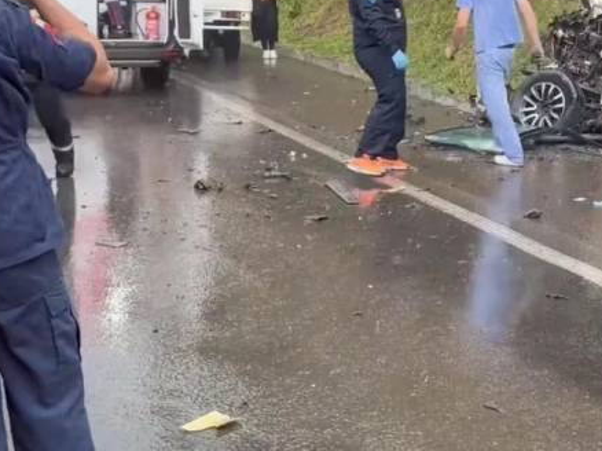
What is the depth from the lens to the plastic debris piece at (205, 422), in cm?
408.6
